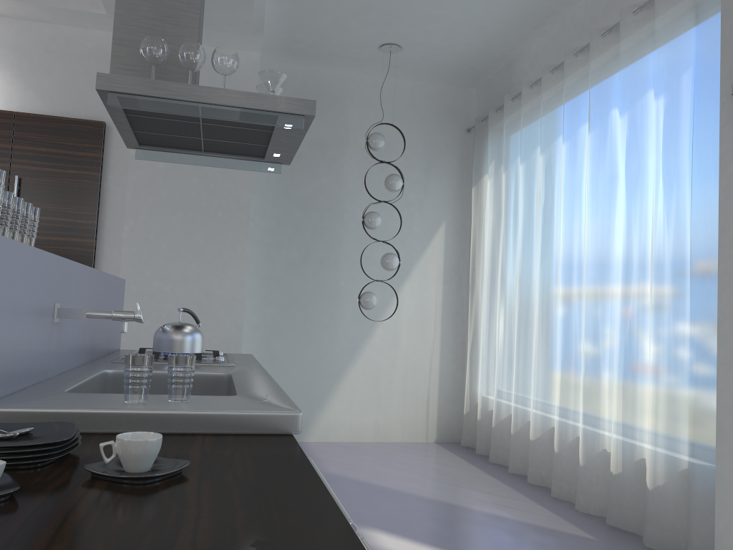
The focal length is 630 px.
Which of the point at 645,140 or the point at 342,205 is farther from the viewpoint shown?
the point at 342,205

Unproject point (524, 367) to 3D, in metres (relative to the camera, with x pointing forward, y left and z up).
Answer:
(4.90, -1.22, -0.71)

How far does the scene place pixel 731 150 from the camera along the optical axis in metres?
2.93

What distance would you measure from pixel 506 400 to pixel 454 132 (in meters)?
2.70

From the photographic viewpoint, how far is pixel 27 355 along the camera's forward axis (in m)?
1.76

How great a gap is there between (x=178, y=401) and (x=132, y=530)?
2.63ft

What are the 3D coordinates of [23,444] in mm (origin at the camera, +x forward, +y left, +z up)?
(1108, 599, -296)

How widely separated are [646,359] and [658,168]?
1068 mm

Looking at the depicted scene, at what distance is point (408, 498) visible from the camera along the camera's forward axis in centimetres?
413

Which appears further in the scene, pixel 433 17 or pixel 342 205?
pixel 342 205

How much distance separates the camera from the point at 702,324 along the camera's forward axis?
3096mm

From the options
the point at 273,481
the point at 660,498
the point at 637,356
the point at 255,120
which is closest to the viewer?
the point at 273,481

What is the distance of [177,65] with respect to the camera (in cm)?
295

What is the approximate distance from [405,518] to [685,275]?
2.06 m

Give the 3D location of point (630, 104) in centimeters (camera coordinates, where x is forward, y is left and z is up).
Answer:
(378, -158, 102)

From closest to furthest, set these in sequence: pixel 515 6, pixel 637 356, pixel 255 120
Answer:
pixel 255 120
pixel 637 356
pixel 515 6

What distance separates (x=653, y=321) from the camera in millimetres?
3444

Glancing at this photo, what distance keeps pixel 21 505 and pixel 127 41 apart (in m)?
2.51

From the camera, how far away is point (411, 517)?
3.73m

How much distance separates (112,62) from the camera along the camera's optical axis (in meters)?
2.89

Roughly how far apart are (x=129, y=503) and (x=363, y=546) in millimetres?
376

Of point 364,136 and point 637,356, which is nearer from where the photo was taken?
point 637,356

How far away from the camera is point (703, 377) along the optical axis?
307 cm
